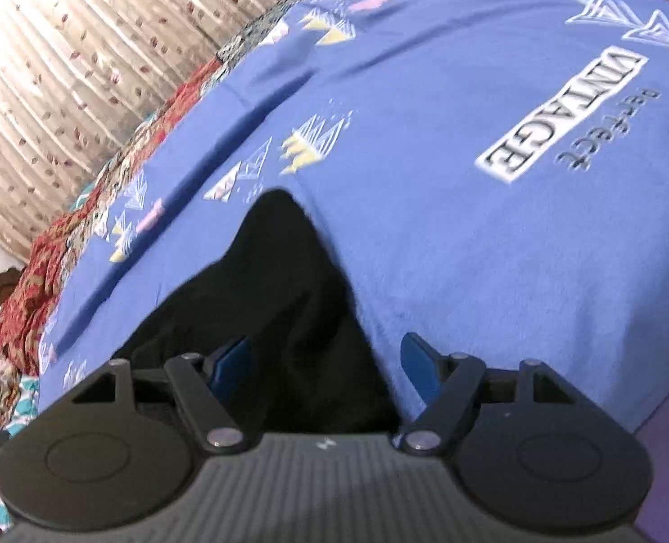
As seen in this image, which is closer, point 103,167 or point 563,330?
point 563,330

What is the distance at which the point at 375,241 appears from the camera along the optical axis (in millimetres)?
196

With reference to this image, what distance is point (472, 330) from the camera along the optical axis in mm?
135

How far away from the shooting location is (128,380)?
70 millimetres

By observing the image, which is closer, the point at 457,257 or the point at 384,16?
the point at 457,257

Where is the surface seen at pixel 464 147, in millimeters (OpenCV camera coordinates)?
(84, -79, 196)

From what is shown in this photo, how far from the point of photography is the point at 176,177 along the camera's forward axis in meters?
0.505

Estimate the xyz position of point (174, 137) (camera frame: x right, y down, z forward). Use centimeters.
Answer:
(-29.8, -24.9, 54.3)

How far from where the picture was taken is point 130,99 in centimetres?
98.2

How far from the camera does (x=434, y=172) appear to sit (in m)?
0.200

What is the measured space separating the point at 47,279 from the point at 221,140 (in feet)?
2.482

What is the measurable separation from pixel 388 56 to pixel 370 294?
1.030 ft

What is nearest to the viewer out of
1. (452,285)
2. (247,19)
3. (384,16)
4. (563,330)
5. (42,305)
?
(563,330)

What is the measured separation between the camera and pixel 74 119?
2.926 feet

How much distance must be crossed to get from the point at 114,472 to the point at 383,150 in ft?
0.822

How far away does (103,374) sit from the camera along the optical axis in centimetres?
7.1

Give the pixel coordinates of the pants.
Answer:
(277, 260)

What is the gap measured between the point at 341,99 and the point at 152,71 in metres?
1.208

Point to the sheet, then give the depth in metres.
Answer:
[467, 241], 0.159 metres
